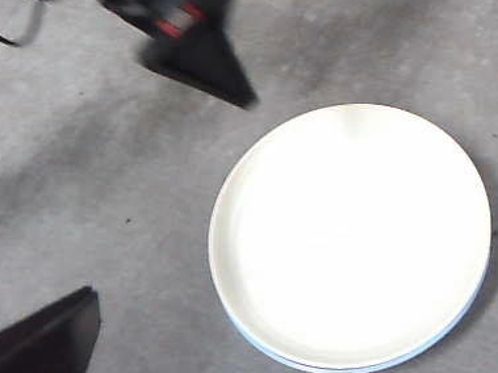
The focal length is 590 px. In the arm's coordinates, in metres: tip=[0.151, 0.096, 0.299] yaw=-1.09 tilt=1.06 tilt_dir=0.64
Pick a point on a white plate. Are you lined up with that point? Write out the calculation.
White plate: at (352, 230)
Spot straight below the gripper: below the picture
Gap right in the picture ≈ -0.045 m
Gap up in the picture ≈ 0.185 m
Picture right, in the arm's axes = (cos(yaw), sin(yaw)) = (cos(-1.09), sin(-1.09)) = (0.462, -0.887)
Picture up, in the arm's axes = (-sin(yaw), cos(yaw)) = (0.887, 0.462)
Move = gap right · picture right + gap up · picture up = -0.045 · (0.462, -0.887) + 0.185 · (0.887, 0.462) = (0.143, 0.125) m
New position = tip + move = (0.151, 0.096) + (0.143, 0.125) = (0.294, 0.221) m
Length of the move = √(0.143² + 0.125²) = 0.190 m
Lined up (within 0.02 m)? 0.190 ≥ 0.02, so no
